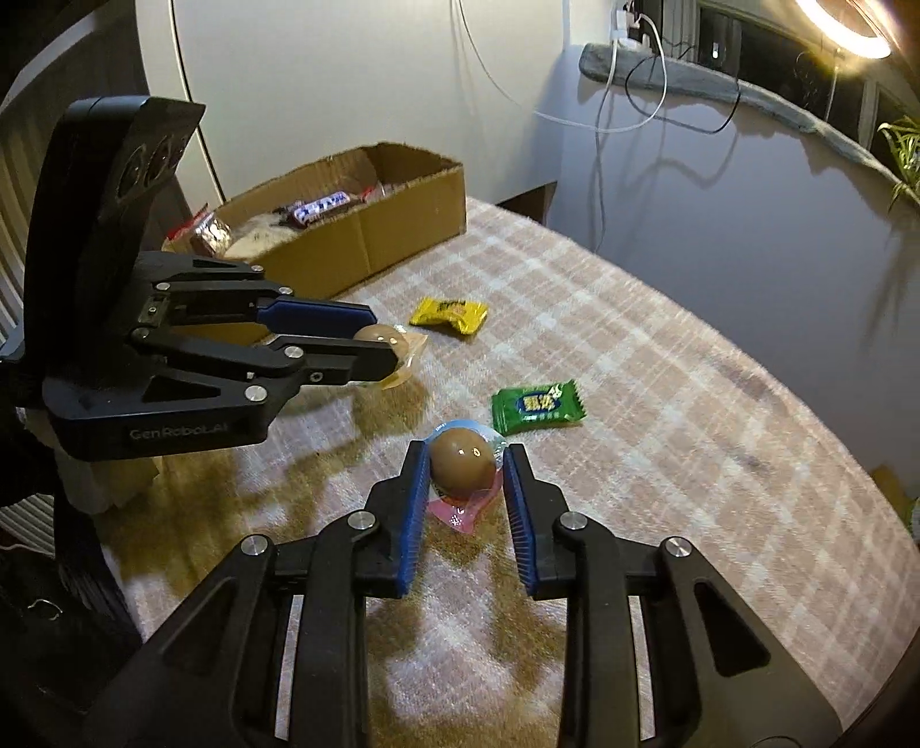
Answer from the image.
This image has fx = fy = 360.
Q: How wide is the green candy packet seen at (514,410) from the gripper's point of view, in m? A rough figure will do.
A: 0.02
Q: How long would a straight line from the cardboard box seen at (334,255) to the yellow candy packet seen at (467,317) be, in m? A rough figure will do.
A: 0.10
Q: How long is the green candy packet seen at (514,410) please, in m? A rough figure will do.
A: 0.05
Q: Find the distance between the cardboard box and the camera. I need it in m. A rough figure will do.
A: 0.23
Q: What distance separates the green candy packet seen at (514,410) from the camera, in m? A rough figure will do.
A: 0.18
